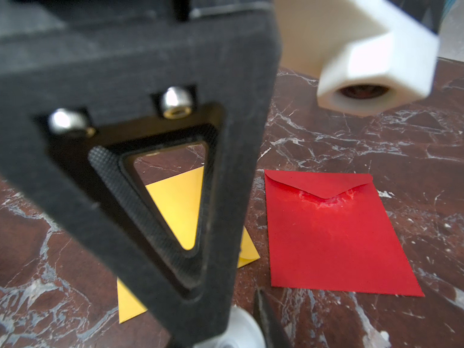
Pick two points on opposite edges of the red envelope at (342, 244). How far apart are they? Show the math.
Physical size ≈ 11.1 cm
Edge pixels: (341, 291), (346, 173)
Size in pixels = √((346 - 341)² + (291 - 173)²) = 118 px
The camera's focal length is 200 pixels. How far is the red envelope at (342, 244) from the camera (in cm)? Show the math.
Depth = focal length · physical size / size in pixels = 200 · 11.1 / 118 = 18.8 cm
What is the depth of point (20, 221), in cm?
19.3
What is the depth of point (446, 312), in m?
0.14
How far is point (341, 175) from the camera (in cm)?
21.5
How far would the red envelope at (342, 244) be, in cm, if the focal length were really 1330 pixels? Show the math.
Depth = focal length · physical size / size in pixels = 1330 · 11.1 / 118 = 125.1 cm
